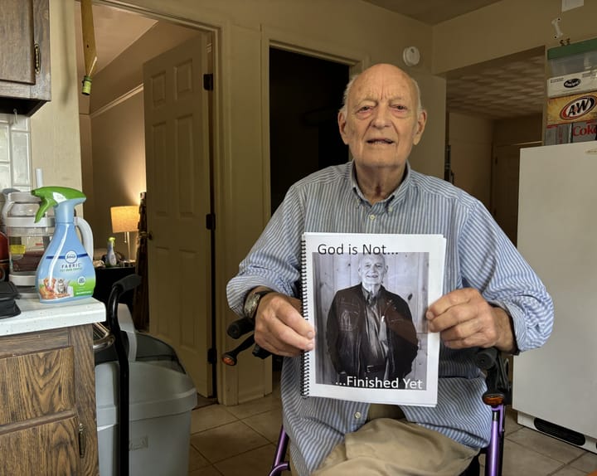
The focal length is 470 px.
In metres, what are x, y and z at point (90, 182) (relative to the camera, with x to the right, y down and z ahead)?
(-2.80, -0.76, 6.30)

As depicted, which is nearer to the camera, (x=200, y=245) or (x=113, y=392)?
(x=113, y=392)

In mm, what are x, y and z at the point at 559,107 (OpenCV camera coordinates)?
(1273, -638, 2281)

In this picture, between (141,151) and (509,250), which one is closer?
(509,250)

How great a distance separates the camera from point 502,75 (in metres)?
4.91

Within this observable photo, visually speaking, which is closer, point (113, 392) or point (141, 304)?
point (113, 392)

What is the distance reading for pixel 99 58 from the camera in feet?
16.5

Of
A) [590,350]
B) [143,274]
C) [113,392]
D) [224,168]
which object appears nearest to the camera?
[113,392]

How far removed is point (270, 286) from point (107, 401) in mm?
596

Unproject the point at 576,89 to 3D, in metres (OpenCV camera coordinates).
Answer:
(1.32, -0.70, 2.21)

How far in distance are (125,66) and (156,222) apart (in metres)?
2.50

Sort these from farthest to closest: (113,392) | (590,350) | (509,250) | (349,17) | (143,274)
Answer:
(143,274), (349,17), (590,350), (113,392), (509,250)

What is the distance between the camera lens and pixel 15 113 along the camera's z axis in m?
1.59

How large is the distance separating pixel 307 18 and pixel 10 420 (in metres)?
2.55

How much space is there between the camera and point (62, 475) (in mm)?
1096

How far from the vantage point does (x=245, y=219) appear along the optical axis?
260cm

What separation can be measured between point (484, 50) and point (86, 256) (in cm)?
290

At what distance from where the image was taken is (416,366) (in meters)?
0.83

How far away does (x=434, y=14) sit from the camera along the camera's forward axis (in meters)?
3.22

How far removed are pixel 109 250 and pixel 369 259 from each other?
151 inches

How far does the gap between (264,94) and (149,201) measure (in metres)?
1.10

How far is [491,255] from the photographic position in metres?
1.00

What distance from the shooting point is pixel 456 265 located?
40.9 inches
